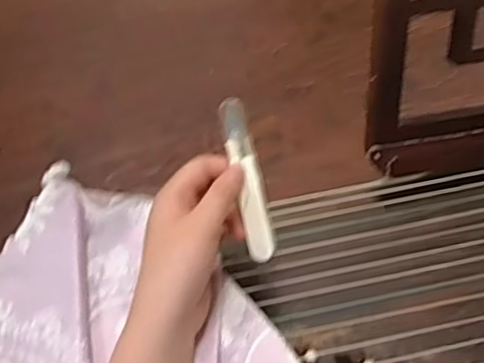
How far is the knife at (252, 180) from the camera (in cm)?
39.7
